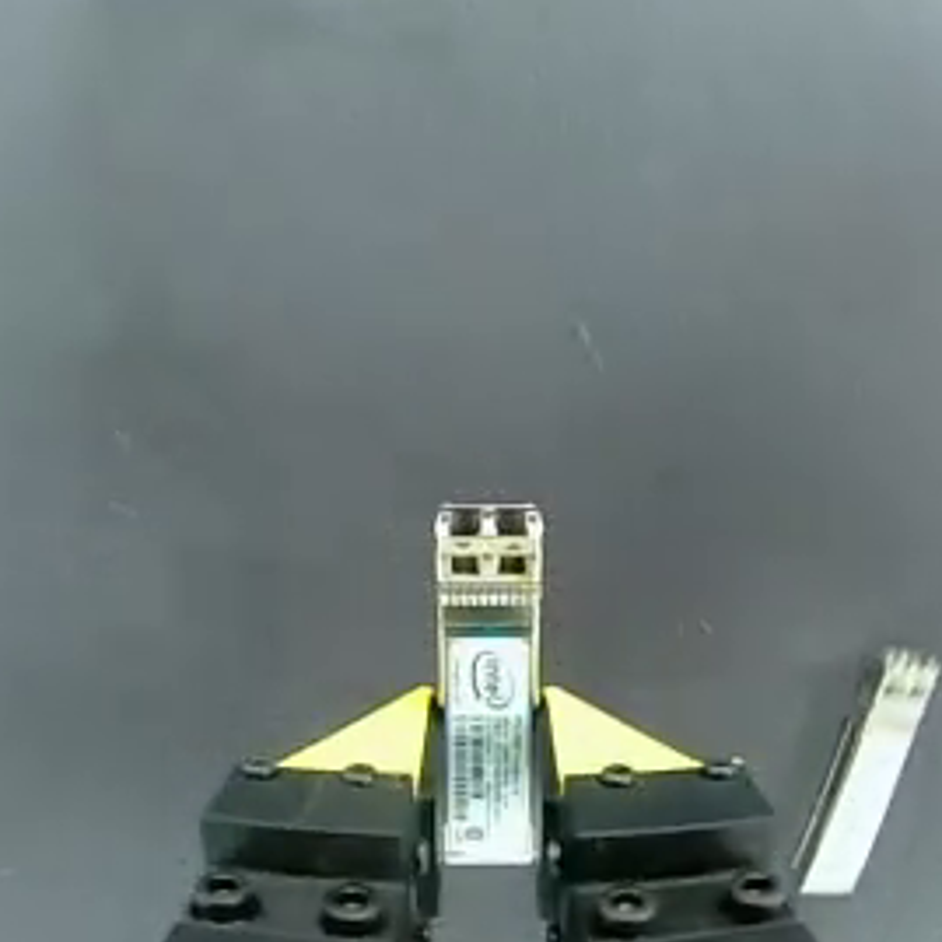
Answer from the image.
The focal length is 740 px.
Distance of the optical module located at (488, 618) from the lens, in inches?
It's 4.1 inches away.

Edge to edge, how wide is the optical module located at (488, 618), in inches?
The optical module located at (488, 618): about 0.6 inches.

